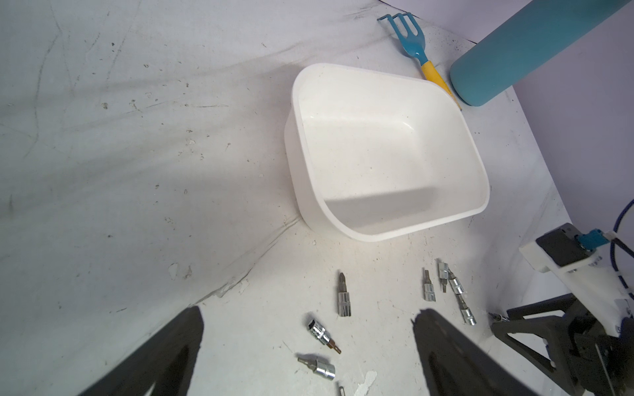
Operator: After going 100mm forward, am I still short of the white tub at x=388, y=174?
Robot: yes
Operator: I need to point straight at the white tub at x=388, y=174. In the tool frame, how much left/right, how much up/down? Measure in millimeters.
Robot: right 102mm, down 23mm
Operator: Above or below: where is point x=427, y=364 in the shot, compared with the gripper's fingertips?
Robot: below
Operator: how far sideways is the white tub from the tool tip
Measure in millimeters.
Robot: right 102mm
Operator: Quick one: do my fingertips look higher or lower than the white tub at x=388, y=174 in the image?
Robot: lower
